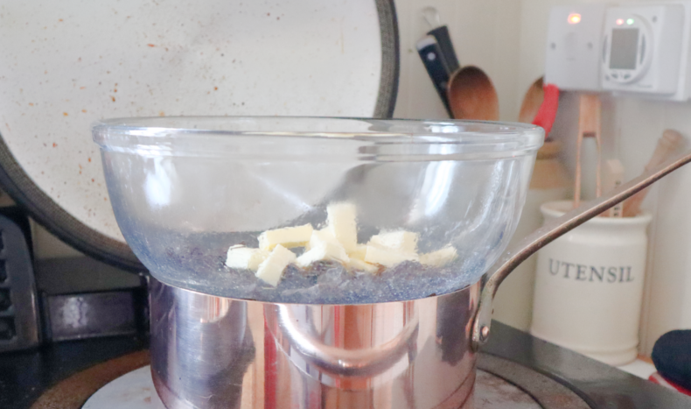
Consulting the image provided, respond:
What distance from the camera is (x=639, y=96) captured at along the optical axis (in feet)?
2.59

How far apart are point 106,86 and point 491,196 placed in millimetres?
388

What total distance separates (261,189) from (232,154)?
1.3 inches

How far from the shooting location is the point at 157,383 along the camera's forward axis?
44 centimetres

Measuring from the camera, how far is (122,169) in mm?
412

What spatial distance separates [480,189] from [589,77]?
19.6 inches

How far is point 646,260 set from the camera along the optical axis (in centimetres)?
83

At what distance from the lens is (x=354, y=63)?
726mm

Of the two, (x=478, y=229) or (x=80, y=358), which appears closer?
(x=478, y=229)

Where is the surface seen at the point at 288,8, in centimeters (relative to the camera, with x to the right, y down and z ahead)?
(-6, -20, 70)

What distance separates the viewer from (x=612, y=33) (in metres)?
0.80

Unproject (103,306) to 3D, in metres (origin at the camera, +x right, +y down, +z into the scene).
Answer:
(-0.22, 0.09, 0.64)

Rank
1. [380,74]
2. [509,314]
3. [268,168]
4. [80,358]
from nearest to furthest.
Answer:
[268,168], [80,358], [380,74], [509,314]

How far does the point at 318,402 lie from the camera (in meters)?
0.39

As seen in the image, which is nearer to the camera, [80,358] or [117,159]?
[117,159]

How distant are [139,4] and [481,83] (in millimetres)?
454

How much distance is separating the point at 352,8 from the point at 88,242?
1.13ft

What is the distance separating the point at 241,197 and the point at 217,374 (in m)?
0.10

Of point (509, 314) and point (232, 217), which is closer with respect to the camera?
point (232, 217)

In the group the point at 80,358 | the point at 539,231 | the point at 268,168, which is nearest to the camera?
the point at 268,168

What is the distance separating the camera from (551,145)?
90cm

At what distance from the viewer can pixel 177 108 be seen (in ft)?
2.21

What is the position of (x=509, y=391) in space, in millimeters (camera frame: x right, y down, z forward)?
(126, 143, 533)
